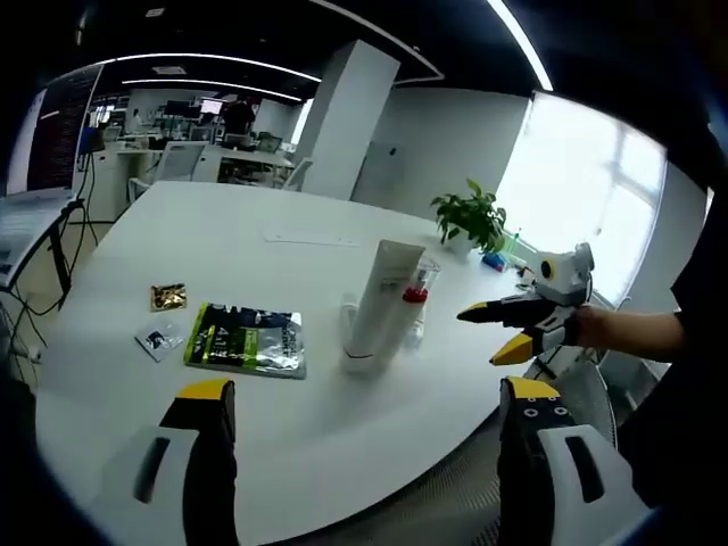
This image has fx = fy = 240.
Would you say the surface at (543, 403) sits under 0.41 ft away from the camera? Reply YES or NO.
YES
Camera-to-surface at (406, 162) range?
Roughly 10.7 ft.
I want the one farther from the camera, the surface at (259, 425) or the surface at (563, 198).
The surface at (563, 198) lies farther out.
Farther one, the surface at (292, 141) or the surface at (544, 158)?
I think the surface at (292, 141).
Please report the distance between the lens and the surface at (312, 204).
About 3.4 ft from the camera.
